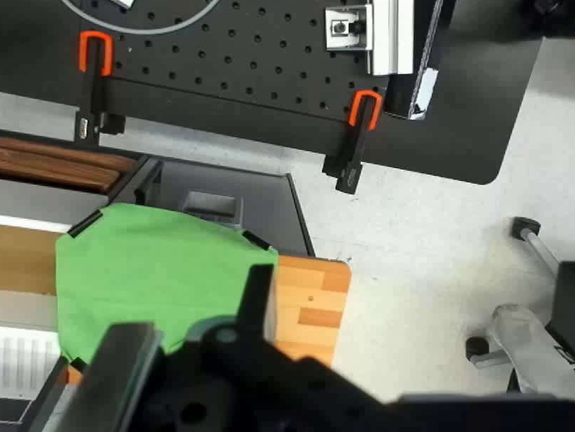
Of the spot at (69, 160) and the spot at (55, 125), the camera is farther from the spot at (55, 125).
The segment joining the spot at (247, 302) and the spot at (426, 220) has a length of 123.2 cm.
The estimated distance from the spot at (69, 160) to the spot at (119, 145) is 20.1 cm.
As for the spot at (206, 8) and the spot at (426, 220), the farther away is the spot at (426, 220).
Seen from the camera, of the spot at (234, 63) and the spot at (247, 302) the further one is the spot at (234, 63).
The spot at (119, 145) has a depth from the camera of 123.0 cm.
